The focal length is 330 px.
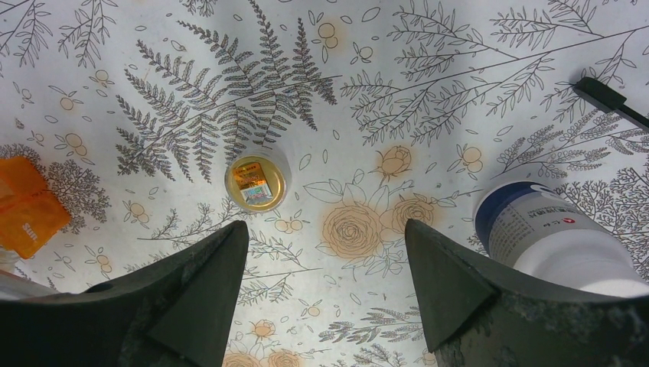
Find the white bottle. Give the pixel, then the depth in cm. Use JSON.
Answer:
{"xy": [551, 238], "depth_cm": 14.4}

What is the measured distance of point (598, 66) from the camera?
171 mm

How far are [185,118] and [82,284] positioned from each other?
18.0cm

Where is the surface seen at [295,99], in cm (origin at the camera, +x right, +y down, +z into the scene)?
(-1.9, -5.1, 19.4)

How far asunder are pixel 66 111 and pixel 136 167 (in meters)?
0.054

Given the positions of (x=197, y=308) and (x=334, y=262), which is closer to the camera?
(x=197, y=308)

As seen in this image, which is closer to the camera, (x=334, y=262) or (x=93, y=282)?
(x=334, y=262)

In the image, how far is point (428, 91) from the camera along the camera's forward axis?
18.5cm

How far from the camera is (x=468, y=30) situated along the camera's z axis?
0.171 meters

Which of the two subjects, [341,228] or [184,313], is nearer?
[184,313]

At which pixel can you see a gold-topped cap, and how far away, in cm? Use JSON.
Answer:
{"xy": [256, 183], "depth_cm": 20.1}

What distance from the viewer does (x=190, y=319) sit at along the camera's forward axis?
0.089m

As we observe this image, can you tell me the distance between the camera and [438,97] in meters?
0.185

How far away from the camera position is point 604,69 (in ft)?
0.563

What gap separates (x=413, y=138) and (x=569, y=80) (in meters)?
0.086

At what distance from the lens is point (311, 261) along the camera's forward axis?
0.777ft

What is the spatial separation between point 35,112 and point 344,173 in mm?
206

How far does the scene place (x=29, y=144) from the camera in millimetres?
224

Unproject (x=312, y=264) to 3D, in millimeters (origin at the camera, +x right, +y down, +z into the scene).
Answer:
(-11, 56, 238)
